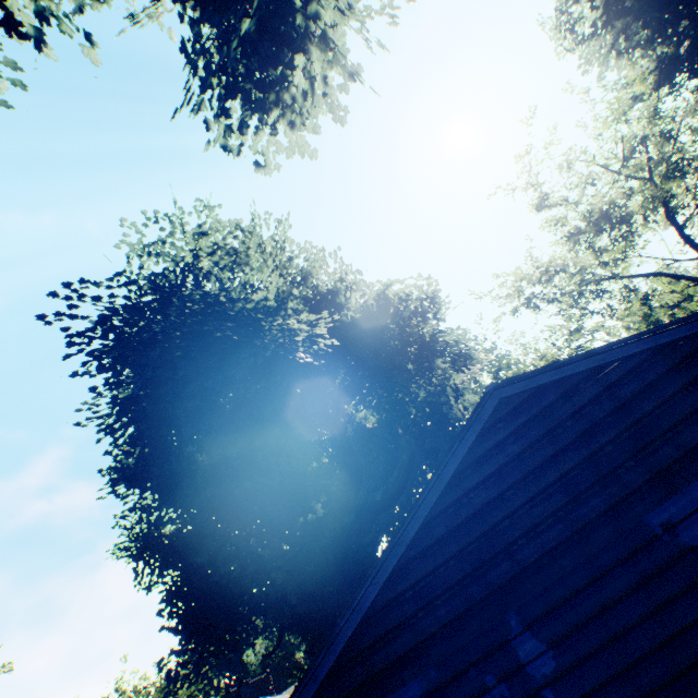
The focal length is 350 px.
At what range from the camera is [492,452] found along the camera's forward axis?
5.32m

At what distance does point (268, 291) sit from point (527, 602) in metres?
12.6

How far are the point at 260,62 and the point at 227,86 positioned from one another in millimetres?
826

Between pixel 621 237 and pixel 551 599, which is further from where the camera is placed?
pixel 621 237

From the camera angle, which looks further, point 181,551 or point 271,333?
point 181,551

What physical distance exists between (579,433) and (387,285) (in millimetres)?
15709

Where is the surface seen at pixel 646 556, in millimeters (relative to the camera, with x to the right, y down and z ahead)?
(3513, 2456, 4125)

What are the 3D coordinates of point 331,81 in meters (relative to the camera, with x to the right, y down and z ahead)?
(-0.45, -6.72, 8.76)

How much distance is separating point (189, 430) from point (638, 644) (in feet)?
50.6

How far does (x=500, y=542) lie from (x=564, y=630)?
1063 mm

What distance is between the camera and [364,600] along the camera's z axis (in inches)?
186

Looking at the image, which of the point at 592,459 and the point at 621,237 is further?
the point at 621,237

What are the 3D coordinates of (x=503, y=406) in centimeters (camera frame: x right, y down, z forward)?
(245, 91, 555)

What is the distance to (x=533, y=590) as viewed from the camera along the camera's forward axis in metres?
4.42

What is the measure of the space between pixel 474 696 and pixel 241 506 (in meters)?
14.9

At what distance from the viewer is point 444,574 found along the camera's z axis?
491cm

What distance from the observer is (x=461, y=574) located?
482 cm

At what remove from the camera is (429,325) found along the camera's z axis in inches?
867

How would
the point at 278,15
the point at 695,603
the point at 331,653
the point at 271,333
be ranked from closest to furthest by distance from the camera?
the point at 695,603 < the point at 331,653 < the point at 278,15 < the point at 271,333

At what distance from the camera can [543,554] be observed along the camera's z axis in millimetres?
4535

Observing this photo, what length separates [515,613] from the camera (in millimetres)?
4402

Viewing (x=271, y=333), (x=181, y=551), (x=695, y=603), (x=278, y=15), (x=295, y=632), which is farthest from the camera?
(x=181, y=551)

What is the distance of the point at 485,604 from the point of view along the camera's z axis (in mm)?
4566
